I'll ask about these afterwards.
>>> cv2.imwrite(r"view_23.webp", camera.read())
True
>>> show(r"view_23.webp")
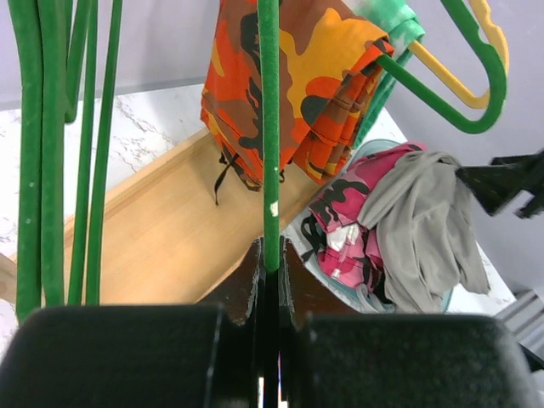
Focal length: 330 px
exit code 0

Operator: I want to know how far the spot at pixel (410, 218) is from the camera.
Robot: approx. 18.0 inches
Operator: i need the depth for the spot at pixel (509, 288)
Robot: approx. 29.9 inches
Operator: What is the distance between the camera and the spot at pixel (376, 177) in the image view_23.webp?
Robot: approx. 21.0 inches
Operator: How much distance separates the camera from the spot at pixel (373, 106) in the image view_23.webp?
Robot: approx. 18.2 inches
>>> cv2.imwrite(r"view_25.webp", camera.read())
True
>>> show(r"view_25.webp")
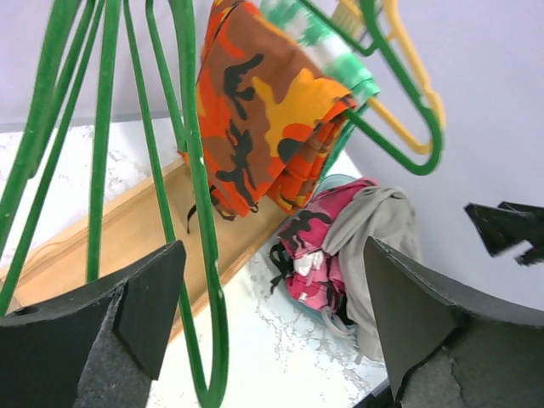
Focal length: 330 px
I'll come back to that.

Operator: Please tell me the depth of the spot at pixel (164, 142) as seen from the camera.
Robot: approx. 28.8 inches
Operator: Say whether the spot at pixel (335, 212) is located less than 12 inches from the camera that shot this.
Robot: no
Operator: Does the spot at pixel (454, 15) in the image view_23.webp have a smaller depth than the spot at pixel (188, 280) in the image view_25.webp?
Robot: yes
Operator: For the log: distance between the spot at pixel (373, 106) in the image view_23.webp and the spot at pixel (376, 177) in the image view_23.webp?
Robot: approx. 4.7 inches
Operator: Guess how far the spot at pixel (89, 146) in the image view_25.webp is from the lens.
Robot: approx. 25.7 inches
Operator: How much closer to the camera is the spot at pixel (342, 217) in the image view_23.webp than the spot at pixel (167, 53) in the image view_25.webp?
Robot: 6.8 inches
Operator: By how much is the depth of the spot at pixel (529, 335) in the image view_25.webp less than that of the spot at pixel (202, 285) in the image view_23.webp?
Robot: 19.2 inches
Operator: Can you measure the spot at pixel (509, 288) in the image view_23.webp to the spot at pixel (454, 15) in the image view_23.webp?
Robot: approx. 28.4 inches
